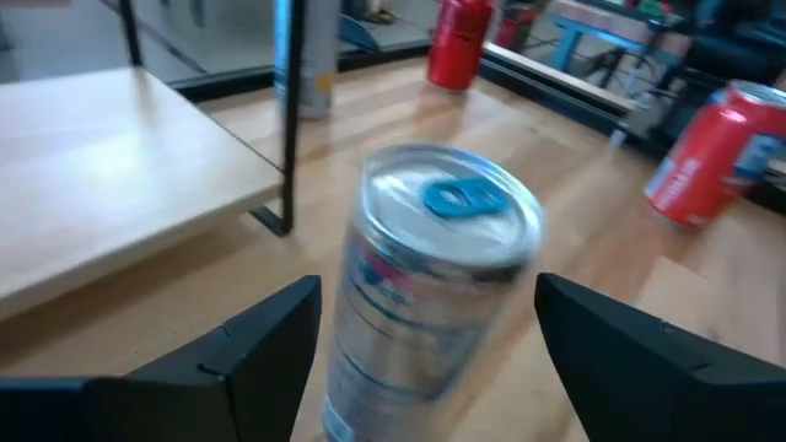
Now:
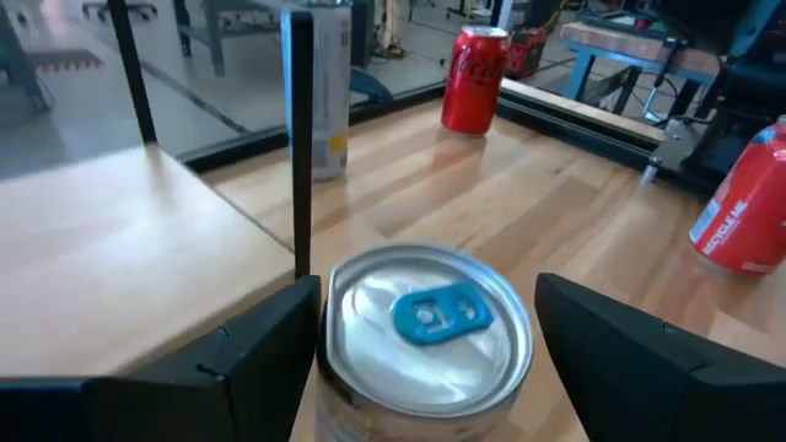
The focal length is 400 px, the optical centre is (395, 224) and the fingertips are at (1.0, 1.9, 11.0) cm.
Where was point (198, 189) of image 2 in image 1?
[188, 111]
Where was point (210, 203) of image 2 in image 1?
[200, 124]
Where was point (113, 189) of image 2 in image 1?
[95, 104]
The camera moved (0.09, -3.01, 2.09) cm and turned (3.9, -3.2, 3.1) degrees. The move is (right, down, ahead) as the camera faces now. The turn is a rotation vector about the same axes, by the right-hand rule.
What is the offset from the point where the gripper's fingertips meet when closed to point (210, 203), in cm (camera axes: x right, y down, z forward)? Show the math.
In image 1: (200, 124)
Lens distortion: small
With the camera's turn undone = (200, 124) rotated by (-3.9, 3.2, -3.1) degrees = (225, 164)
Disparity in y = 164 − 203 = -39 px
Pixels from centre = 164 − 224 = -60 px
Depth = (focal length × move down − pixels from centre × move ahead) / disparity = (400 × (-3.01) − (-60) × 2.09) / (-39) = (-1204 − (-125.4)) / (-39) = -1078.6 / (-39) = 27.7 cm
Right of the camera = (x − centre x) × depth / focal length = (210 − 395) × 27.7 / 400 = -12.8 cm
Down from the camera = (y − centre y) × depth / focal length = (203 − 224) × 27.7 / 400 = -1.5 cm
Offset = (right, down, depth) − fingertips = (-12.8, -1.5, 27.7) − (1.0, 1.9, 11.0) = (-13.8, -3.4, 16.7) cm
Between the fingers? no
